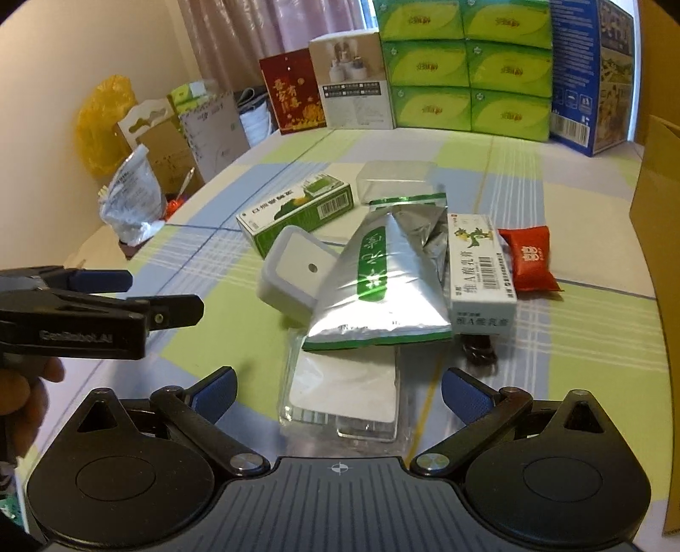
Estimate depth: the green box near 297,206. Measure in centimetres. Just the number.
31
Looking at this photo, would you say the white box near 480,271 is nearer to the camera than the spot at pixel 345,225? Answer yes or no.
Yes.
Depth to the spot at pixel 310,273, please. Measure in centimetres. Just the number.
22
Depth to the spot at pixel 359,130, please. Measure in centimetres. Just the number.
51
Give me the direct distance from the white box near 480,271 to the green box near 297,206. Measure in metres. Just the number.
0.19
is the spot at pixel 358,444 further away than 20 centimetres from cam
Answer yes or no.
No.
